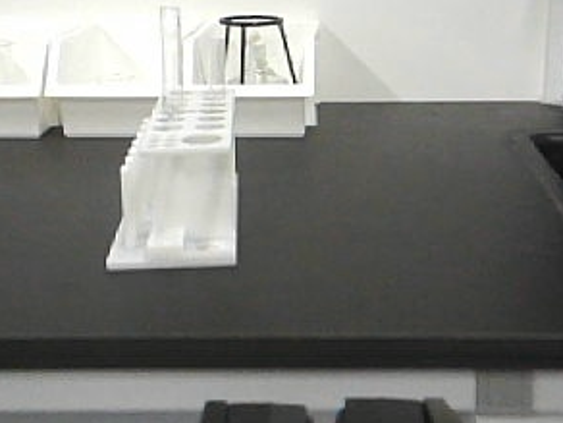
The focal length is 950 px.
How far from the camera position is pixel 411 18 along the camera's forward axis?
1.302 metres

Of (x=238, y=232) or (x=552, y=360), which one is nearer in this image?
(x=552, y=360)

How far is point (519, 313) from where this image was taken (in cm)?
63.7

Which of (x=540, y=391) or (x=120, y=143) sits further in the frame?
(x=120, y=143)

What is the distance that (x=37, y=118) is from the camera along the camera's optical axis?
1147mm

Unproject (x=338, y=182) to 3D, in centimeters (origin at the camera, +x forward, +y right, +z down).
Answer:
(94.5, 5.7, -2.8)

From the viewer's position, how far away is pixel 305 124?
46.10 inches

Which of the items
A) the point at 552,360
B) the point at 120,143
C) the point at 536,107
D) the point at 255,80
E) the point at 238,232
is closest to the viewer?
the point at 552,360

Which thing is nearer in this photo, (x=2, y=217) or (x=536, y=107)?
(x=2, y=217)

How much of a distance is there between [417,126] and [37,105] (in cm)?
45.8

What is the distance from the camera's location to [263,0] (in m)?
1.307

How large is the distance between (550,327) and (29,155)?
660 mm

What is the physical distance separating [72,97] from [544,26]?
63.8cm

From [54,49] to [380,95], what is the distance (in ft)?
1.486

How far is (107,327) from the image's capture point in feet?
2.073

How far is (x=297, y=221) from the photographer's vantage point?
836 millimetres

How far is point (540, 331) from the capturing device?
0.610 m

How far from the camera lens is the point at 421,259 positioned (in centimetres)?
73.8

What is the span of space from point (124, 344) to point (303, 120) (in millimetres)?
558

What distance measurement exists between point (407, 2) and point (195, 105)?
1.792ft

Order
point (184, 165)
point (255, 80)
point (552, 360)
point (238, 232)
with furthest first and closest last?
point (255, 80) > point (238, 232) > point (184, 165) > point (552, 360)

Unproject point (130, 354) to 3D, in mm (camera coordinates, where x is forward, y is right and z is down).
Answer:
(618, -97, 92)

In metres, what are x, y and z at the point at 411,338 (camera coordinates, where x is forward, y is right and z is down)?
(0.609, 0.084, 0.082)
